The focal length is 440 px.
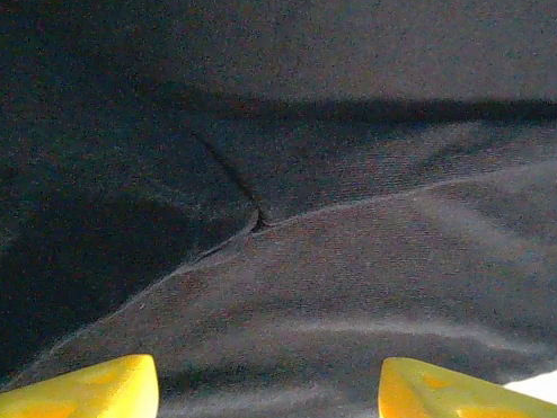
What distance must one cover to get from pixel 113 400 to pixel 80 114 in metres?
0.065

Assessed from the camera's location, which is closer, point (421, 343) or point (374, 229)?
point (374, 229)

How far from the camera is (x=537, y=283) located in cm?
23.9

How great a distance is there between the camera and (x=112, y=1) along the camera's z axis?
10.3 cm

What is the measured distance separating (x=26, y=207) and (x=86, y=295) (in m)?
0.026

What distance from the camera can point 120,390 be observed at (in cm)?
7.3

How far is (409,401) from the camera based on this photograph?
0.250 feet

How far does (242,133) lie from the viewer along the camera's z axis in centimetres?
12.8

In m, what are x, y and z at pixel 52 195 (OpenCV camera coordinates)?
(-0.054, -0.003, 0.103)

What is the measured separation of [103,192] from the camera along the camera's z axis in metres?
0.108

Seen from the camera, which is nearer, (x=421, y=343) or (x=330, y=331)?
(x=330, y=331)

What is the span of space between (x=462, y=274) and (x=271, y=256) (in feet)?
0.345

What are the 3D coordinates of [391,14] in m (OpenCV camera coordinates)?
(0.038, -0.065, 0.148)

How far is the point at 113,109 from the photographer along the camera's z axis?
10.6cm

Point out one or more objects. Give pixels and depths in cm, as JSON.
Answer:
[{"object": "t-shirt", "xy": [352, 117], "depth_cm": 14.8}]

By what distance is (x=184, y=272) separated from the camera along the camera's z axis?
0.404 feet

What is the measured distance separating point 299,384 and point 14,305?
0.101 metres

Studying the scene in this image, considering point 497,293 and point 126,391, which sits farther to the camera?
point 497,293
